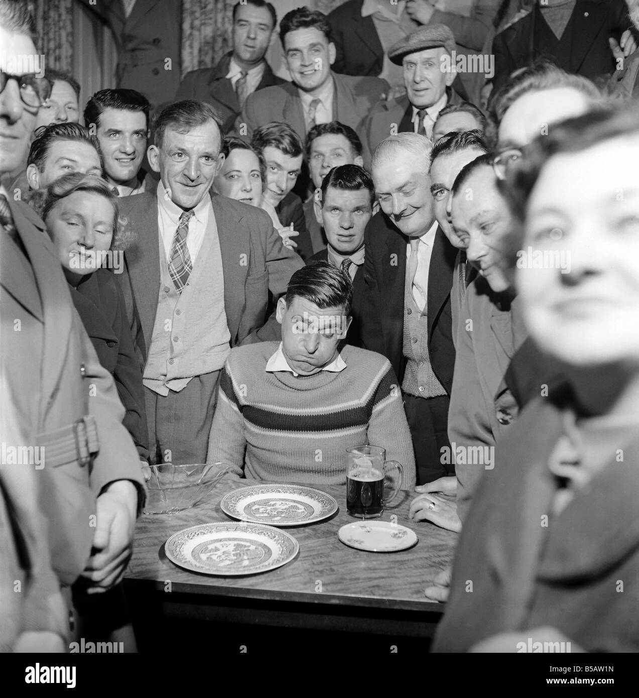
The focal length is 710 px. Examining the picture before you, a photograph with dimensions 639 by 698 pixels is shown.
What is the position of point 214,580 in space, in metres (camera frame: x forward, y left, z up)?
(1.53, 0.23, -0.50)

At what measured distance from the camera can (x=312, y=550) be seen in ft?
5.43

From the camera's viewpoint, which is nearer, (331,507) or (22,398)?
(22,398)

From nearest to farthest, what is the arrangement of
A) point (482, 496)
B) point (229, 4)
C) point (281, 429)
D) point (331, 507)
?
point (482, 496) < point (331, 507) < point (281, 429) < point (229, 4)

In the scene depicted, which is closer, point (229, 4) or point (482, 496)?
point (482, 496)

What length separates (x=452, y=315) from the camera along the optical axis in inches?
85.0

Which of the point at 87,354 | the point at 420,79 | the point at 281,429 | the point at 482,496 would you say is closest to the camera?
the point at 482,496

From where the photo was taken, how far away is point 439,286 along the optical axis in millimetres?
2326

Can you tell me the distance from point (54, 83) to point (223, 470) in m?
1.95

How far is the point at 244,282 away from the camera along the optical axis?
9.06ft

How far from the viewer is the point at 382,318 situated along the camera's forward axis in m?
2.69

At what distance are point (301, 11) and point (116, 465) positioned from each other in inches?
118

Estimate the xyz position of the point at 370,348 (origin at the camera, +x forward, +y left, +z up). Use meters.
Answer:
(2.76, -0.20, 0.00)

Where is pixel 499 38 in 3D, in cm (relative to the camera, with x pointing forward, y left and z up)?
(314, -80, 138)

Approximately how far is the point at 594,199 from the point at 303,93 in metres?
2.93

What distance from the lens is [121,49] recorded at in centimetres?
386

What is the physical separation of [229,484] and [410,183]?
128 cm

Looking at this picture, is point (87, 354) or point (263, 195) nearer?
point (87, 354)

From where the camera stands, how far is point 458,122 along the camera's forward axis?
290 centimetres

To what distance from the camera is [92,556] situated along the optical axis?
3.90 ft

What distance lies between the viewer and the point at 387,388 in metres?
2.44

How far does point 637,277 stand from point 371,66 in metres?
3.11

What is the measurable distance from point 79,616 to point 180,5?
358cm
